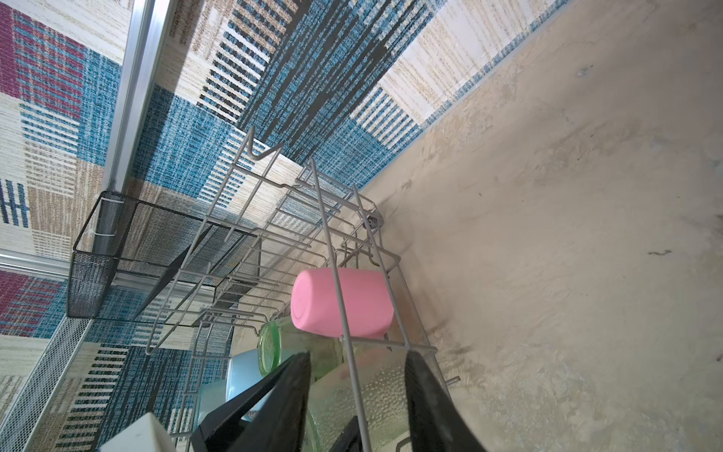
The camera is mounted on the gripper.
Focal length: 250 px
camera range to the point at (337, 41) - 14 inches
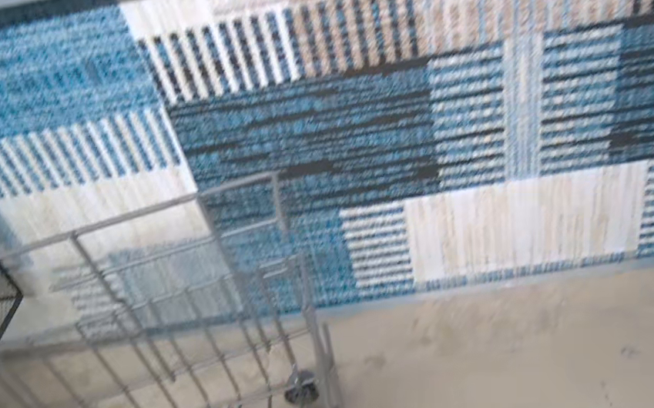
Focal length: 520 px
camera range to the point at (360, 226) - 23 inches
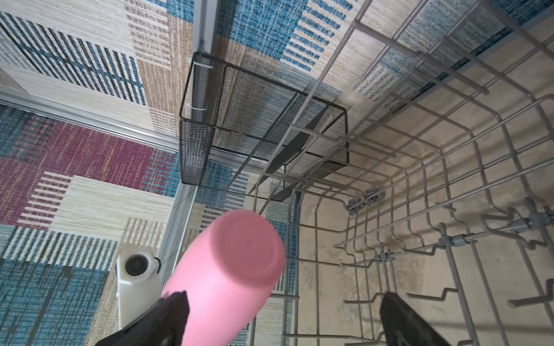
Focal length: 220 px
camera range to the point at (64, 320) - 21 inches
